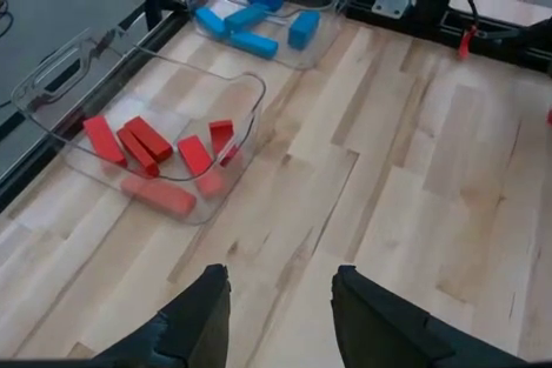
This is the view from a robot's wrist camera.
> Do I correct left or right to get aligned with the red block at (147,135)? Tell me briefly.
Easy: left.
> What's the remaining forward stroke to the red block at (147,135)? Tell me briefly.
40.9 cm or so.
